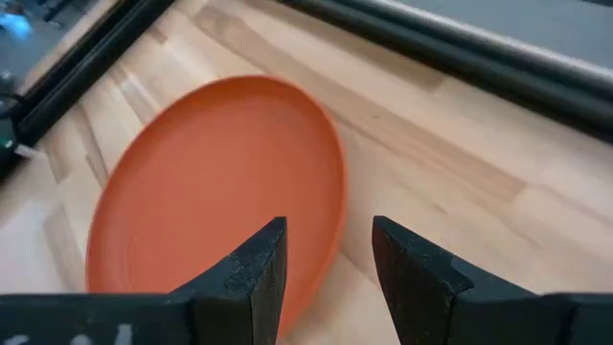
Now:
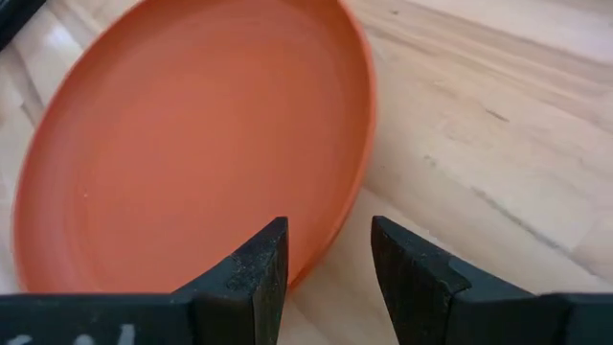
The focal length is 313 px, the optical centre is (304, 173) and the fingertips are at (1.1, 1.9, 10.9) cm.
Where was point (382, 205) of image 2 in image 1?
[355, 270]
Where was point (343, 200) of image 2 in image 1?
[325, 255]
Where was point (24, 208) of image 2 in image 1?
[93, 254]
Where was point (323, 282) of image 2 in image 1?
[309, 325]
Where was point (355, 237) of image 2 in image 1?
[334, 292]
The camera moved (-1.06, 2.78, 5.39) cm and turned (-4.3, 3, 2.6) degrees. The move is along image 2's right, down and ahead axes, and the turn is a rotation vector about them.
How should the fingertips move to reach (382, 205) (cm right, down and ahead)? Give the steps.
Match in image 1: (355, 270)
Lens distortion: small
Corrected for the turn = (355, 270) rotated by (4.3, -3, -2.6) degrees = (341, 242)
Shift in x = 341 - 382 = -41 px
Pixels from centre = 341 - 304 = 37 px
Depth = (focal length * move right - pixels from centre * move ahead) / shift = (313 * (-1.06) - 37 * 5.39) / (-41) = (-331.78 - 199.43) / (-41) = -531.21 / (-41) = 13.0 cm
Right of the camera = (x - centre x) * depth / focal length = (382 - 304) * 13.0 / 313 = 3.2 cm
Down from the camera = (y - centre y) * depth / focal length = (205 - 173) * 13.0 / 313 = 1.3 cm
From the fingertips = (right, down, depth) - fingertips = (3.2, 1.3, 13.0) - (1.1, 1.9, 10.9) = (2.1, -0.6, 2.1) cm
Between the fingers? no
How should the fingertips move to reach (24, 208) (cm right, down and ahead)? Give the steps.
Match in image 1: (93, 254)
Lens distortion: small
Corrected for the turn = (93, 254) rotated by (4.3, -3, -2.6) degrees = (76, 242)
Shift in x = 76 - 24 = 52 px
Pixels from centre = 76 - 304 = -228 px
Depth = (focal length * move right - pixels from centre * move ahead) / shift = (313 * (-1.06) - (-228) * 5.39) / 52 = (-331.78 - (-1228.92)) / 52 = 897.14 / 52 = 17.3 cm
Right of the camera = (x - centre x) * depth / focal length = (24 - 304) * 17.3 / 313 = -15.5 cm
Down from the camera = (y - centre y) * depth / focal length = (208 - 173) * 17.3 / 313 = 1.9 cm
From the fingertips = (right, down, depth) - fingertips = (-15.5, 1.9, 17.3) - (1.1, 1.9, 10.9) = (-16.6, 0.0, 6.4) cm
Between the fingers? no
